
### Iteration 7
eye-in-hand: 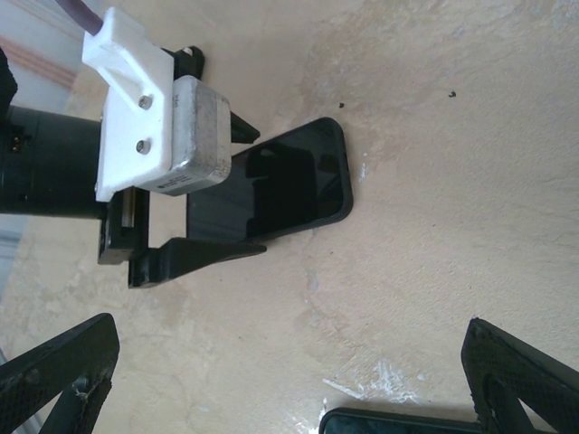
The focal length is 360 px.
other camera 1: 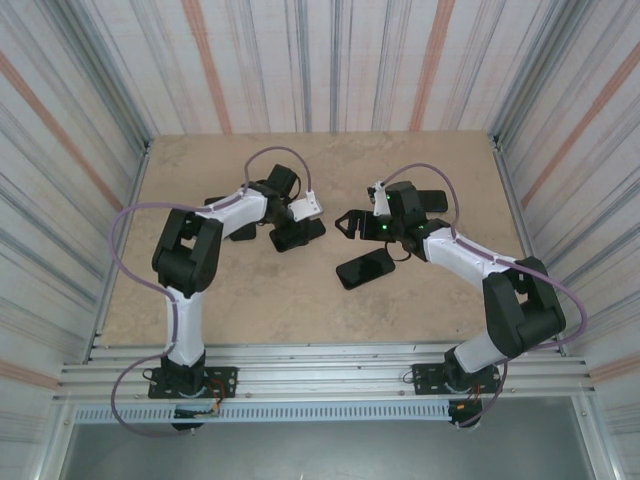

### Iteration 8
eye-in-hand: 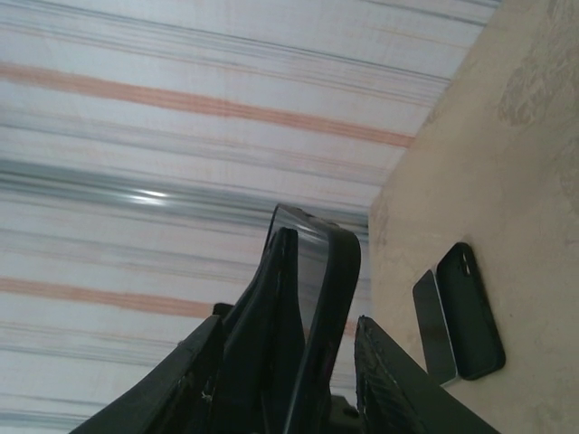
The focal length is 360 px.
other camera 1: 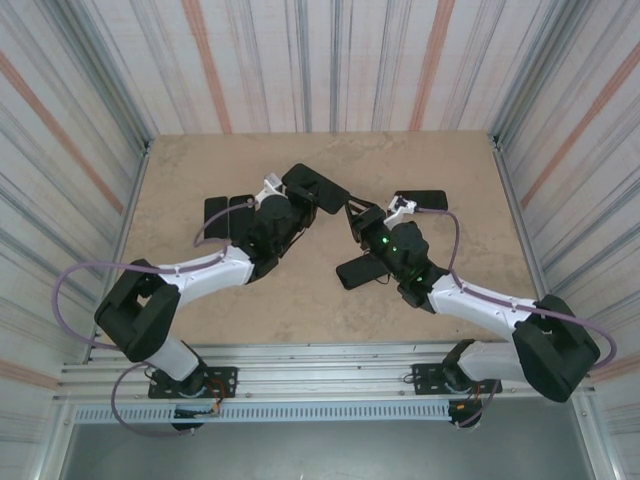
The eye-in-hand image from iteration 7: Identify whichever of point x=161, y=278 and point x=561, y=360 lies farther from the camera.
point x=161, y=278

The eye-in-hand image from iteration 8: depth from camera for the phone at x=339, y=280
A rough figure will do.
approximately 11cm

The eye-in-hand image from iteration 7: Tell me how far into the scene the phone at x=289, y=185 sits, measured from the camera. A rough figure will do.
approximately 25cm

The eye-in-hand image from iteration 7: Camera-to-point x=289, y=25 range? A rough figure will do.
approximately 30cm

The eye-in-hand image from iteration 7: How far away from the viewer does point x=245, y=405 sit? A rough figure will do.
approximately 24cm

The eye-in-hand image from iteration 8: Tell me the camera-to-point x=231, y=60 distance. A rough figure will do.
approximately 55cm

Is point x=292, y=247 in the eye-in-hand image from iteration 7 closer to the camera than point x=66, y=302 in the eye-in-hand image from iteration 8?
yes

